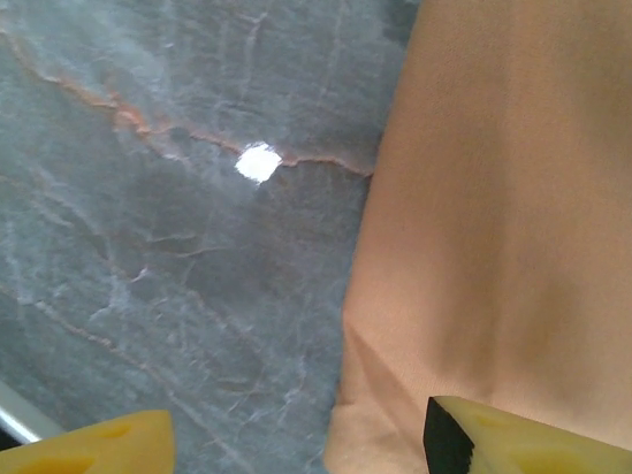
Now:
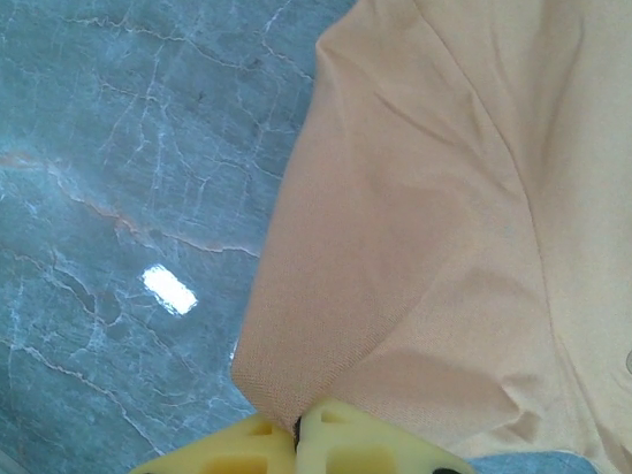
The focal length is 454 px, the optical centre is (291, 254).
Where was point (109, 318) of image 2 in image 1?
[132, 269]
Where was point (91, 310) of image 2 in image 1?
[104, 256]
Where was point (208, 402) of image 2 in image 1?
[285, 395]
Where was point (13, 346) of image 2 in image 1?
[20, 300]
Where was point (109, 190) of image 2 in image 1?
[94, 57]
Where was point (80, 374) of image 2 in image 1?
[107, 341]
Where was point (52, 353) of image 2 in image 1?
[68, 312]
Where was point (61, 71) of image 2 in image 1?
out of view
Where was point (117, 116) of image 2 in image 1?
out of view
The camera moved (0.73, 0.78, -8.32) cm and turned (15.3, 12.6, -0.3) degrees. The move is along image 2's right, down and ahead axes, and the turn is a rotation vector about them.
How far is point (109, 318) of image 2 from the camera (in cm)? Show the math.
In image 1: (132, 269)
Lens distortion: small
Corrected for the turn = (132, 269) rotated by (-15.3, -12.6, 0.3) degrees = (-4, 403)
Shift in x = -4 - 109 = -113 px
Pixels from centre = -4 - 291 = -295 px
Depth = (focal length * move right - pixels from centre * move ahead) / shift = (454 * 0.73 - (-295) * (-8.32)) / (-113) = (331.42 - 2454.4) / (-113) = -2122.98 / (-113) = 18.8 cm
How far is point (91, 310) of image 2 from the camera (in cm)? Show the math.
In image 1: (104, 256)
Lens distortion: small
Corrected for the turn = (104, 256) rotated by (-15.3, -12.6, 0.3) degrees = (-39, 388)
Shift in x = -39 - 91 = -130 px
Pixels from centre = -39 - 291 = -330 px
Depth = (focal length * move right - pixels from centre * move ahead) / shift = (454 * 0.73 - (-330) * (-8.32)) / (-130) = (331.42 - 2745.6) / (-130) = -2414.18 / (-130) = 18.6 cm
